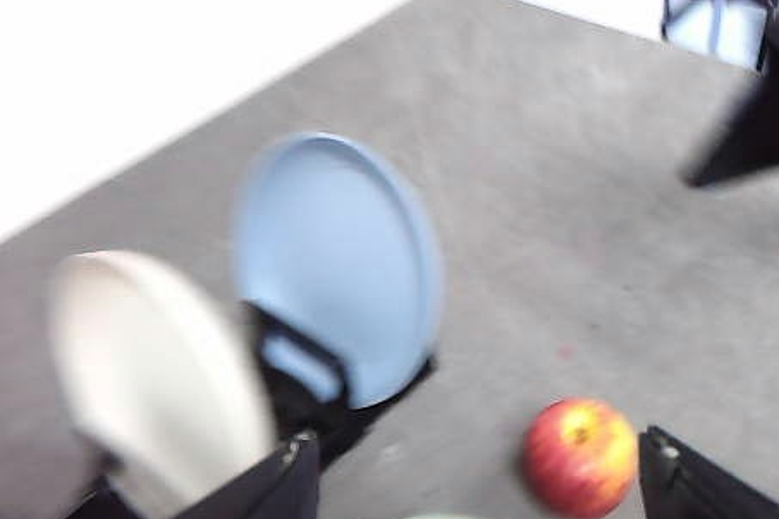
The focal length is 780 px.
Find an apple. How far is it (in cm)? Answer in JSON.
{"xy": [580, 459], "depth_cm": 48.3}
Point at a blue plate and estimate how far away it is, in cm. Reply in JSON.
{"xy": [336, 255], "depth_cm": 57.0}
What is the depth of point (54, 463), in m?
0.58
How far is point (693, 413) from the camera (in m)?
0.57
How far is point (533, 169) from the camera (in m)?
0.78
